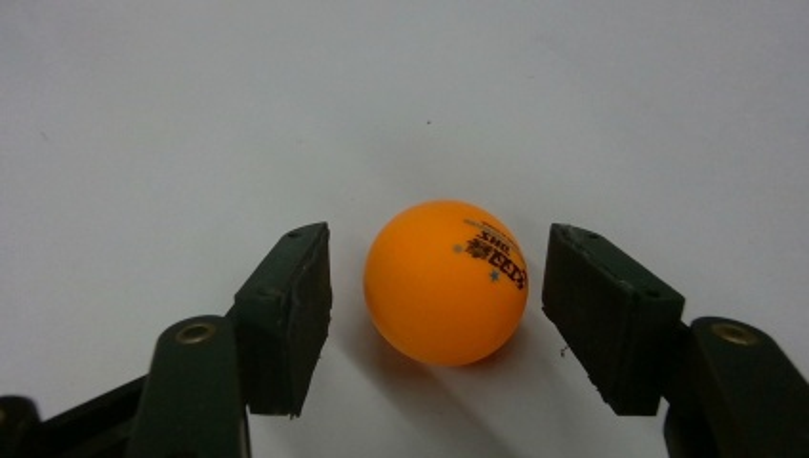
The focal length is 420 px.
Is the width of the orange ball located at (445, 264) above 0.07 metres? Nope
